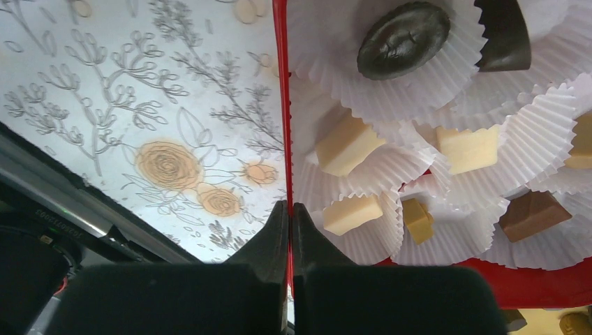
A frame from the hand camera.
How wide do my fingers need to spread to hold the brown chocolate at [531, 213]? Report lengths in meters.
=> 0.024 m
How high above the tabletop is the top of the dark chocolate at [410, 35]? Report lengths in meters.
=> 0.022 m
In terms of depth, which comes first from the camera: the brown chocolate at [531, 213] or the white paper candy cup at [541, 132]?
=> the white paper candy cup
